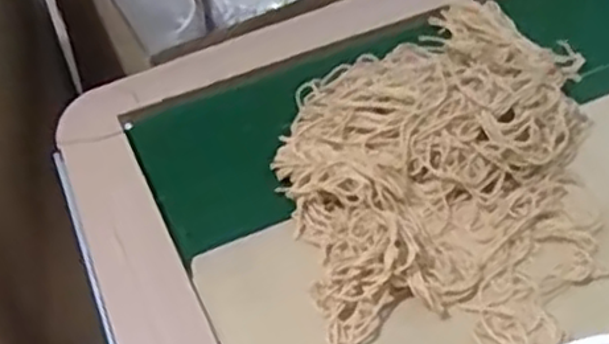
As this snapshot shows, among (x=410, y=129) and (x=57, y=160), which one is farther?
(x=57, y=160)

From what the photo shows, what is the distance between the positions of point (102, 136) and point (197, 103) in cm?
7.4

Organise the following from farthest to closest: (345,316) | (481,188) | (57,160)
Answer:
(57,160)
(481,188)
(345,316)

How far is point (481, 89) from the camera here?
0.56m

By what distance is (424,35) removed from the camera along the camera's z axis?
66.9 cm

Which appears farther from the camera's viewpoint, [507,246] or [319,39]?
[319,39]

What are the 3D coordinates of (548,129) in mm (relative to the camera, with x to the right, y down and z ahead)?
(163, -29, 562)

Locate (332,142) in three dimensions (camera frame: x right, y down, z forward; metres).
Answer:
(0.019, -0.020, 0.571)

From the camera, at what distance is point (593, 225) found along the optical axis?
53.4 centimetres

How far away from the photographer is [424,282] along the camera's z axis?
19.69 inches

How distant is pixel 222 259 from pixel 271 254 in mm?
31

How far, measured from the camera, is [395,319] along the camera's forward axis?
0.50 meters

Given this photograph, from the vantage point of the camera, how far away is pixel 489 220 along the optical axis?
1.767 ft

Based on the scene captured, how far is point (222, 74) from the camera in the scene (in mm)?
640

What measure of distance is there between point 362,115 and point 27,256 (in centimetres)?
35.9

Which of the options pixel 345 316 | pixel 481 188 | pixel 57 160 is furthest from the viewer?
pixel 57 160

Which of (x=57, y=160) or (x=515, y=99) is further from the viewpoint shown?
(x=57, y=160)

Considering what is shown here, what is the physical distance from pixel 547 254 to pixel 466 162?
7.5 centimetres

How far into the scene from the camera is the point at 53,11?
1336mm

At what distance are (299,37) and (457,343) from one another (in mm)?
284

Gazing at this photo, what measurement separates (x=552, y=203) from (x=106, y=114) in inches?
12.62

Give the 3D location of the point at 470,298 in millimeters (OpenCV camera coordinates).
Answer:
(99, 75, 506)

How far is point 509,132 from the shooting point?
21.60 inches
